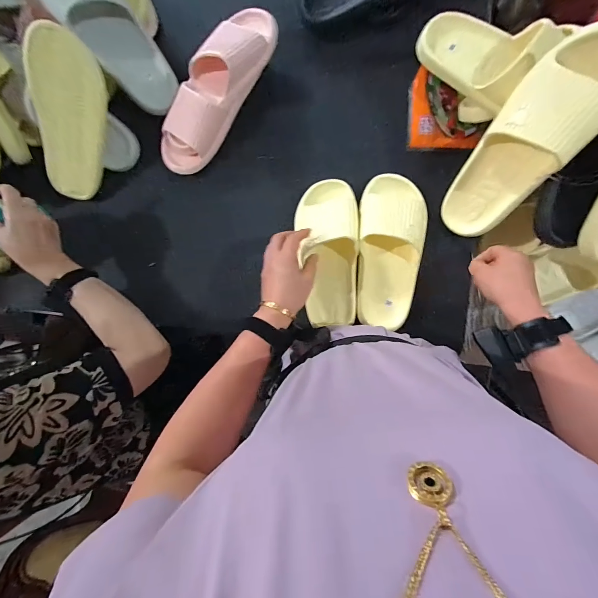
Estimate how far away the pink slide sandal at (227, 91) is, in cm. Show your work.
Edge pixels: (260, 8), (169, 170)
Actual span ≈ 31.7 cm
Span in pixels = √((260 - 169)² + (170 - 8)²) = 186 px
Focal length ≈ 320 px
Depth = focal length × actual span / span in pixels = 320 × 31.7 / 186 = 54.5 cm
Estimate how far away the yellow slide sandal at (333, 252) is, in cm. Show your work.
Edge pixels: (325, 179), (325, 326)
Actual span ≈ 23.9 cm
Span in pixels = 326 - 179 = 147 px
Depth = focal length × actual span / span in pixels = 320 × 23.9 / 147 = 52.0 cm
